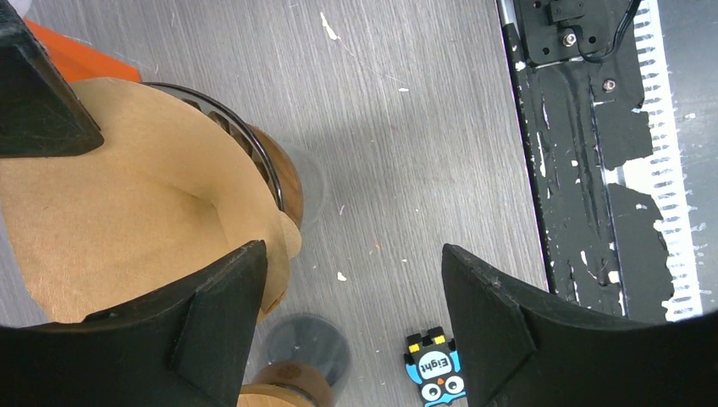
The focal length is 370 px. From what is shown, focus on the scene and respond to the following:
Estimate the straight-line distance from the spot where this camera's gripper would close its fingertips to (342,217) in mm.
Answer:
202

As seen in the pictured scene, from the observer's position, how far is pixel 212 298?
9.5 cm

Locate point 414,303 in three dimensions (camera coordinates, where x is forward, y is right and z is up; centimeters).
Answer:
(35.6, 5.4, -9.5)

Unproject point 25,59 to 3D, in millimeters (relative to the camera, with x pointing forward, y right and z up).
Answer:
(89, -82, 36)

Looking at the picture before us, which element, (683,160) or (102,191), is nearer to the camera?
(102,191)

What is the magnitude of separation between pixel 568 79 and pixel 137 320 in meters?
0.371

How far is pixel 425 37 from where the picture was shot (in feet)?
1.084

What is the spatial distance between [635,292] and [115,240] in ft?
1.359

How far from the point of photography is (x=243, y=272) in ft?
0.393

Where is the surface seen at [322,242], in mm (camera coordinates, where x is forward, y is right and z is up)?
(354, -35, -35)

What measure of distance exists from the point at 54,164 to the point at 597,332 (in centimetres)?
17.8

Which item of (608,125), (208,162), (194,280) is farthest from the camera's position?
(608,125)

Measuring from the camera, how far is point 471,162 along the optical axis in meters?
0.340

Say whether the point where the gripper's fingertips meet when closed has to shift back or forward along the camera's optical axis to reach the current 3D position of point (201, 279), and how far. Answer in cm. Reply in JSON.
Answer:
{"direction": "back", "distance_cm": 4.8}

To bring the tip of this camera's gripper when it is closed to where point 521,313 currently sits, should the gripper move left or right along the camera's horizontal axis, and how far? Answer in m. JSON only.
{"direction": "right", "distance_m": 0.037}

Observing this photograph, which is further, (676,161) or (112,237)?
(676,161)

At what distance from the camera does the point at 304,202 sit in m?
0.351

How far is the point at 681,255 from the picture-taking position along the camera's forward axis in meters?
0.336

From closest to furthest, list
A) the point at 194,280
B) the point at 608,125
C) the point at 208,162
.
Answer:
1. the point at 194,280
2. the point at 208,162
3. the point at 608,125

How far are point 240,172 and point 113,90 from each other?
0.055 m

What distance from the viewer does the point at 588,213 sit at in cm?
33.8

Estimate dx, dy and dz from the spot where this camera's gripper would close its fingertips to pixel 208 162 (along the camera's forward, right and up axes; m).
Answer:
(-0.008, -0.056, 0.035)

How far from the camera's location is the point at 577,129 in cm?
33.1

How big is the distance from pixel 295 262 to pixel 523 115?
25.5cm

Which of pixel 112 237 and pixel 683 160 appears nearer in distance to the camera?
pixel 112 237

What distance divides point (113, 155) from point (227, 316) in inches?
3.44

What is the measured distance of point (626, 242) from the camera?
1.106 feet
